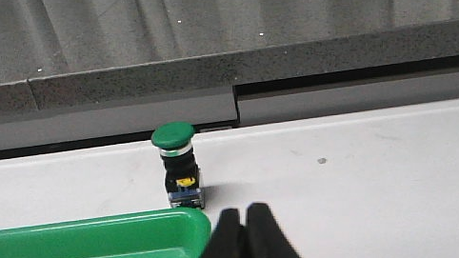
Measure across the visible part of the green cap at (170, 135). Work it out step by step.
Real size ≈ 3.6 cm
Opposite edges: (151, 135), (192, 135)
Apparent size = 192 − 151 = 41 px
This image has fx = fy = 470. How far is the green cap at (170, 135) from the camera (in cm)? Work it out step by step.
Depth = focal length × real size / apparent size = 470 × 3.6 / 41 = 41.3 cm
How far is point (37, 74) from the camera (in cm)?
54.5
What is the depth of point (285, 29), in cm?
56.1
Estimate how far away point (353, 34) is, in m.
0.505
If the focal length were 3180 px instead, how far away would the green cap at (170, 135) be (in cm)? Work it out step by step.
Depth = focal length × real size / apparent size = 3180 × 3.6 / 41 = 279.2 cm
